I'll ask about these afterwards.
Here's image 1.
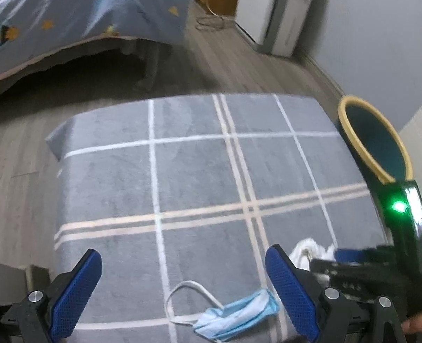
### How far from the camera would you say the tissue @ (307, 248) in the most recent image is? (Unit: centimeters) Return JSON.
{"result_cm": 25}

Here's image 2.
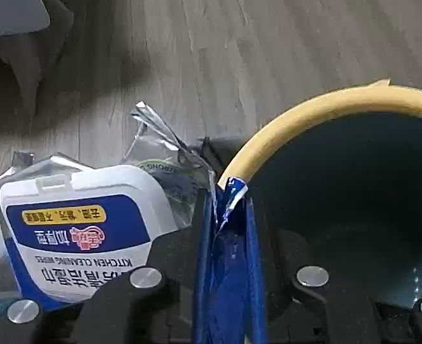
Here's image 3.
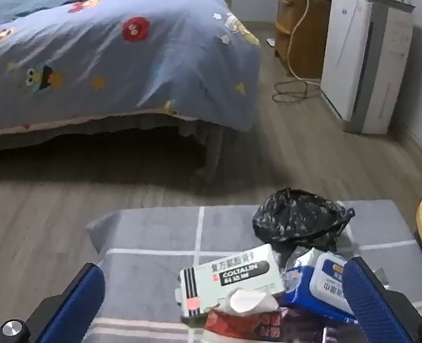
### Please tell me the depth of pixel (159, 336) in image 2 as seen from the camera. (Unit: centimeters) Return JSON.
{"result_cm": 7}

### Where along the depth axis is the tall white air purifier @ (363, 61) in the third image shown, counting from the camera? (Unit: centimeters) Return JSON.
{"result_cm": 97}

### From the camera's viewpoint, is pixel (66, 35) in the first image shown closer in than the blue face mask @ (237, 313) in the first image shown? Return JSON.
{"result": false}

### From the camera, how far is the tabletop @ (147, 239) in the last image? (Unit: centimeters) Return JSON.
{"result_cm": 45}

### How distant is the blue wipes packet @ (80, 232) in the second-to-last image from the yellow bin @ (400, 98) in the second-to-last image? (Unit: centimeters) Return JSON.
{"result_cm": 26}

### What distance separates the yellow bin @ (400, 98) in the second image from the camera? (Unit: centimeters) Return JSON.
{"result_cm": 29}

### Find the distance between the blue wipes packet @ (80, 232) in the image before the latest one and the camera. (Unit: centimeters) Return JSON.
{"result_cm": 15}

